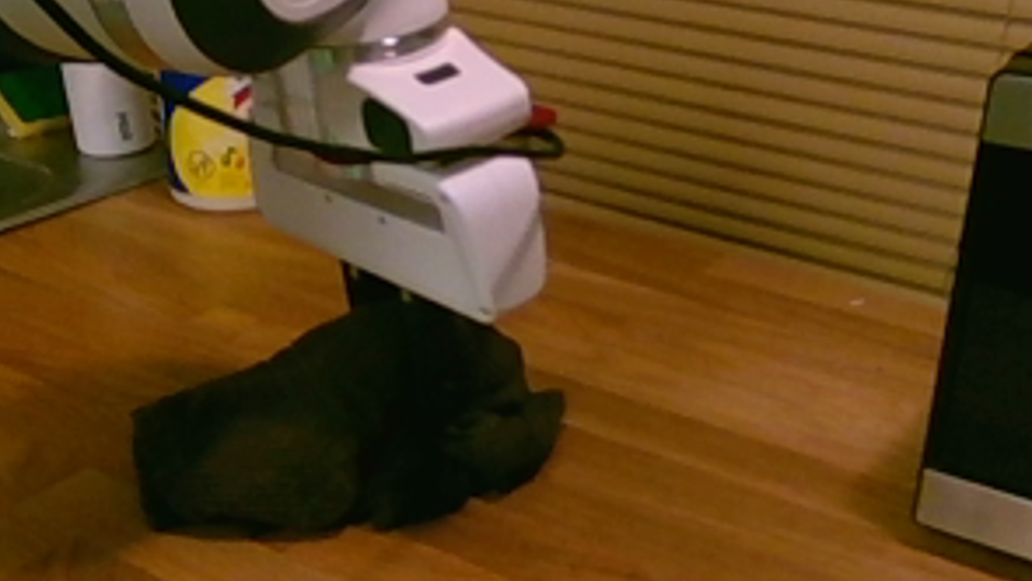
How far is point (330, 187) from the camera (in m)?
0.695
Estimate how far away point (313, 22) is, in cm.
54.4
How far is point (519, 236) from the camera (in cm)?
63.0
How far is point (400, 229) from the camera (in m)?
0.662
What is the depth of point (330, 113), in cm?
62.5
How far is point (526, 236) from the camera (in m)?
0.633
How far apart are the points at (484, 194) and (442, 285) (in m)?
0.058
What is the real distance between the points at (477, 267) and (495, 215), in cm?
2.5
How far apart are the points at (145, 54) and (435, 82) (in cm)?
12.7
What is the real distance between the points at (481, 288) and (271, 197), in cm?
17.5
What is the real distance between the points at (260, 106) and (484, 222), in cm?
17.1
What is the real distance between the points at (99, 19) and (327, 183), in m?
0.169
